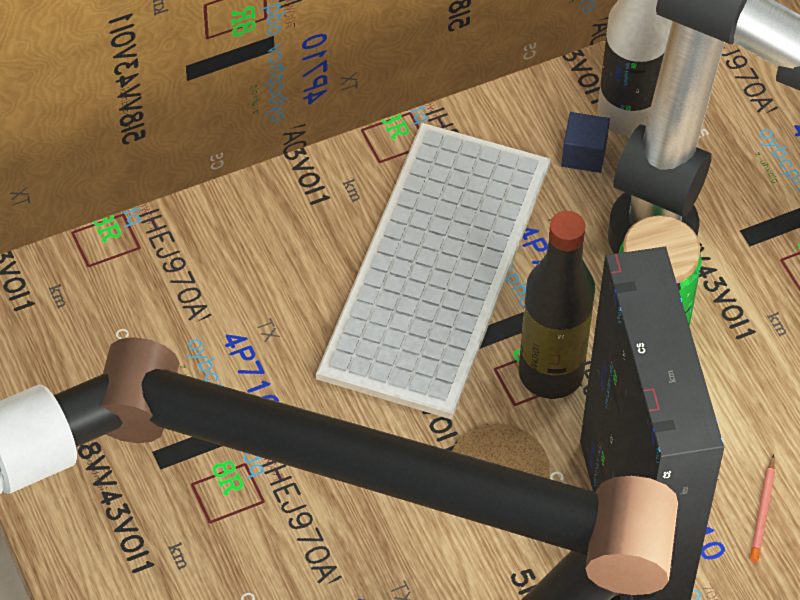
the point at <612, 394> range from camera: 2.32 meters.
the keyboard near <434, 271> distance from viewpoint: 2.59 meters.
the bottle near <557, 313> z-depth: 2.42 meters.
